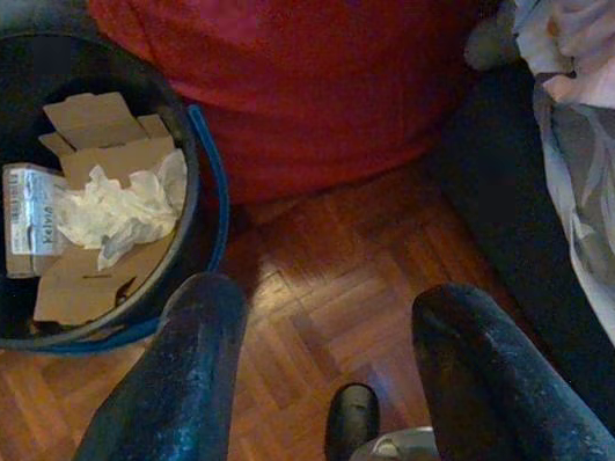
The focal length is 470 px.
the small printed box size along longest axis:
12.8cm
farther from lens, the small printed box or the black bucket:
the small printed box
